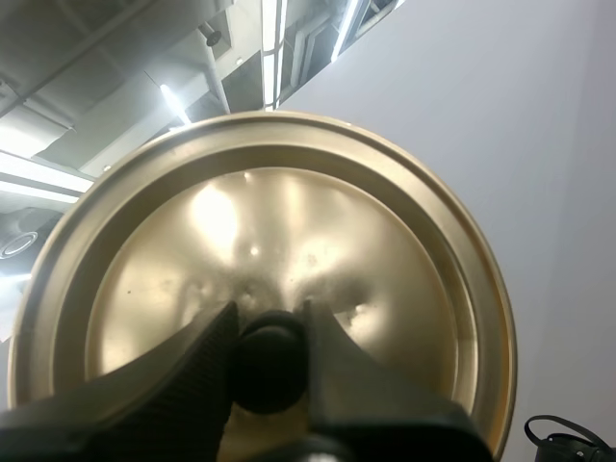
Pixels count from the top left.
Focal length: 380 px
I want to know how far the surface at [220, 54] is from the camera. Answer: Estimated at 2.87m.
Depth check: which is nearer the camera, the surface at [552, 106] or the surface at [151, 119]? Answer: The surface at [552, 106] sits closer.
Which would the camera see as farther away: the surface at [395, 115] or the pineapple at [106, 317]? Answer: I don't see the pineapple anywhere in the frame.
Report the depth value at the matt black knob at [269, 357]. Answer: 0.12m, roughly.
